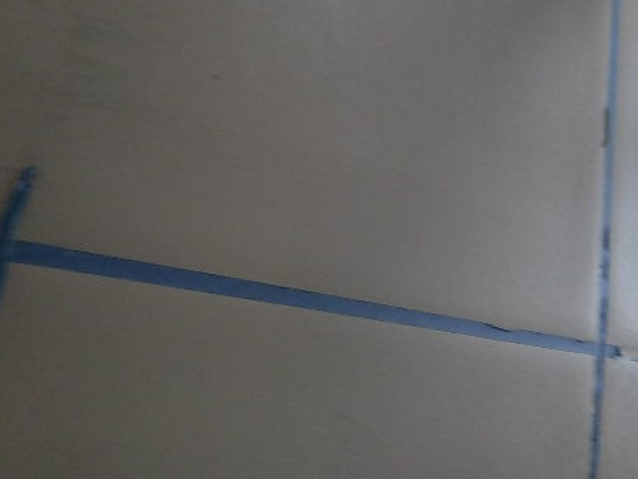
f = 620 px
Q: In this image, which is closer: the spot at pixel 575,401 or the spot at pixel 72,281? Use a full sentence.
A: Between the spot at pixel 575,401 and the spot at pixel 72,281, the one that comes first in depth is the spot at pixel 72,281.
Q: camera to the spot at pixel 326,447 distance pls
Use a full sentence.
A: Measured from the camera, the spot at pixel 326,447 is 13.2 in away.
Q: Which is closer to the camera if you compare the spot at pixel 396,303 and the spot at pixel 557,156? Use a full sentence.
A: Between the spot at pixel 396,303 and the spot at pixel 557,156, the one that comes first in depth is the spot at pixel 396,303.
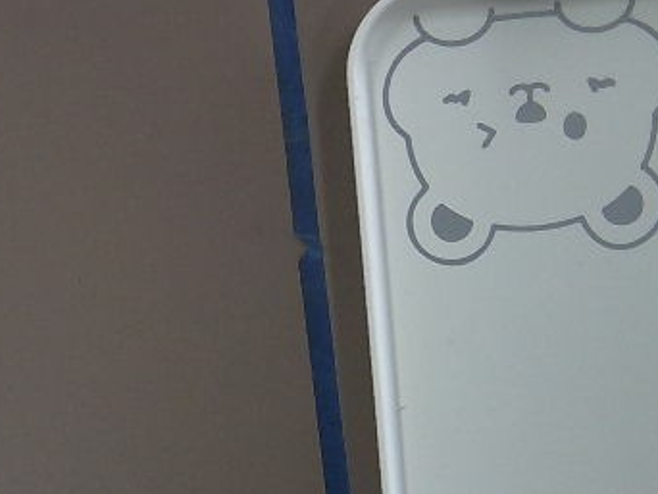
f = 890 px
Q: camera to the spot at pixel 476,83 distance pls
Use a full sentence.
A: Measured from the camera, the spot at pixel 476,83 is 14.2 in away.
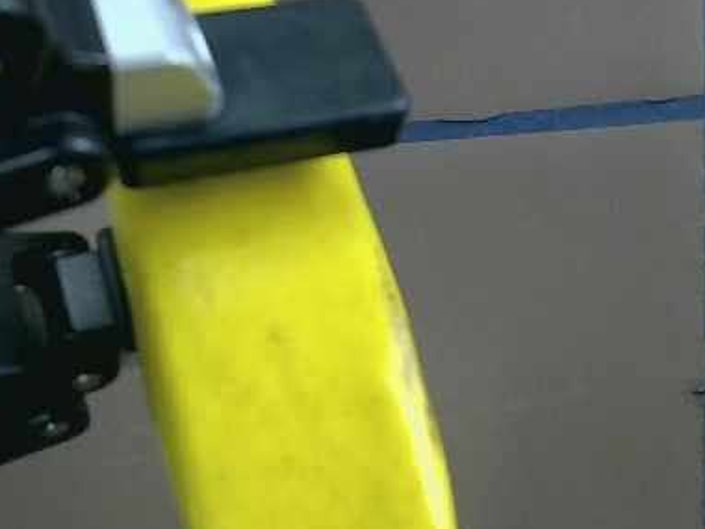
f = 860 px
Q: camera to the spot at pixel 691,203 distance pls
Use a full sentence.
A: Measured from the camera, the spot at pixel 691,203 is 13.6 in away.
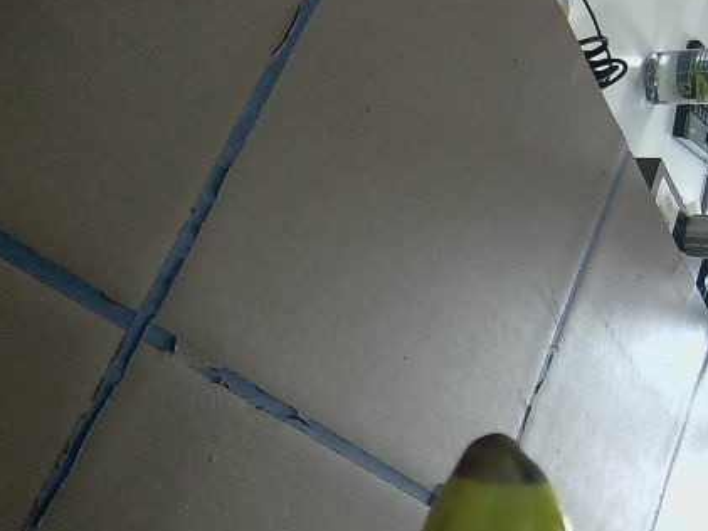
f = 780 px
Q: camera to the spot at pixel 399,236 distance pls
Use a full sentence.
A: Measured from the camera, the spot at pixel 399,236 is 20.3 in away.
